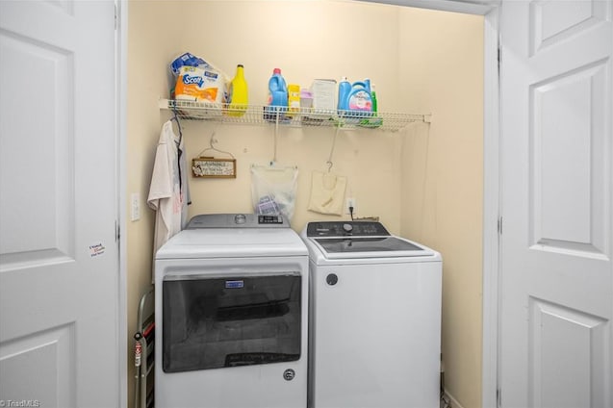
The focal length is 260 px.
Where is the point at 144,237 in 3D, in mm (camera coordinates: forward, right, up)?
(1484, -916, -188)

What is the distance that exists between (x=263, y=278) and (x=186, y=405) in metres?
0.70

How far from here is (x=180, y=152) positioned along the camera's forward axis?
1743 millimetres

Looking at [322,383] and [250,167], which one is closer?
[322,383]

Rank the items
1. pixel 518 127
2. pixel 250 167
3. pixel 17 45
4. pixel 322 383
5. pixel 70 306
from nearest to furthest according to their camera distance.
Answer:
pixel 17 45
pixel 70 306
pixel 518 127
pixel 322 383
pixel 250 167

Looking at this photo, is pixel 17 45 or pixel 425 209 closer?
pixel 17 45

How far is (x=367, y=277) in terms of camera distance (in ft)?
4.55

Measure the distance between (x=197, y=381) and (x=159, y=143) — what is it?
1.28 meters

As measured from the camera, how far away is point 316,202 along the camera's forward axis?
7.01 ft

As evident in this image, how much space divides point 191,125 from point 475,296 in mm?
2157

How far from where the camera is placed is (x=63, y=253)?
938mm

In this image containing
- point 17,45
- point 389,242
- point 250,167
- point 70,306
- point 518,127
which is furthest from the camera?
point 250,167

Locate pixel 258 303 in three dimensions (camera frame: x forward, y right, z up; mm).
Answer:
(1310, -240, -498)

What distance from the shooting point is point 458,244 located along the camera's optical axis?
61.0 inches

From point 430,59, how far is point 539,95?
0.95 metres

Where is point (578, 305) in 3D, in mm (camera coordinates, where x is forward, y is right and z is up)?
(938, 974, -363)

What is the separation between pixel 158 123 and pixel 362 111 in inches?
52.2

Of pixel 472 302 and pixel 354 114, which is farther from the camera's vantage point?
pixel 354 114

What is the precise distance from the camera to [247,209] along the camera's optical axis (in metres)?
2.06

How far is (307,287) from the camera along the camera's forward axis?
1364 mm

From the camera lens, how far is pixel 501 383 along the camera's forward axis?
1.25 metres

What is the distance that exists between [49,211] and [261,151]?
135cm

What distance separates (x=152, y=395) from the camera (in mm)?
1507
